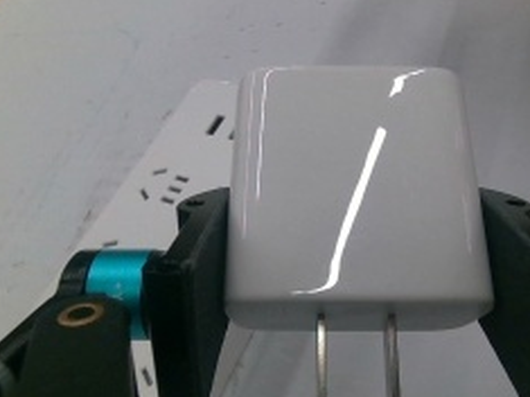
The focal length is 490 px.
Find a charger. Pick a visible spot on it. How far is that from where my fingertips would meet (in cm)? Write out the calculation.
Where the fingertips would meet: at (348, 253), depth ~ 11.4 cm
Charger: at (357, 237), depth ~ 9.4 cm
Ahead = object depth - fingertip depth = 9.4 - 11.4 = -2.0 cm
Right of the fingertips ~ 0.0 cm
Down from the fingertips ~ -0.4 cm
Total distance = sqrt(ahead**2 + right**2 + down**2) = sqrt((-2.0)**2 + 0.0**2 + (-0.4)**2) = 2.0 cm
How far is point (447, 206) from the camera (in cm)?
9.6
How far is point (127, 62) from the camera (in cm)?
34.9
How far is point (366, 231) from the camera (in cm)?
9.5
